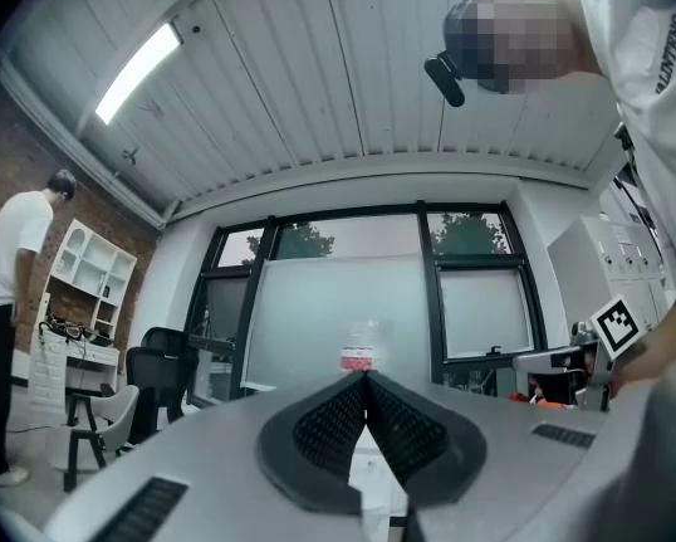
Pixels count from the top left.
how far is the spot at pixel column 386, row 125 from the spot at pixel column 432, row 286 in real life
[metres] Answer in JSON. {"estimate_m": 1.42}
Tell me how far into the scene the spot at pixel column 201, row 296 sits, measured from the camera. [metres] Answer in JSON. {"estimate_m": 2.04}
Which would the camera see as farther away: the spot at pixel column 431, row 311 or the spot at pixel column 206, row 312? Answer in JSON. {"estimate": "spot at pixel column 206, row 312"}
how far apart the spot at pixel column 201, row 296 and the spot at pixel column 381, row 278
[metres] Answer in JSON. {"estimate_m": 2.09}
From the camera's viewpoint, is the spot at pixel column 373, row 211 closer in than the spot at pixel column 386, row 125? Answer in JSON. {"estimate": false}
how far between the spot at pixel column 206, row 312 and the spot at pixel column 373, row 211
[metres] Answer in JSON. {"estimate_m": 2.21}
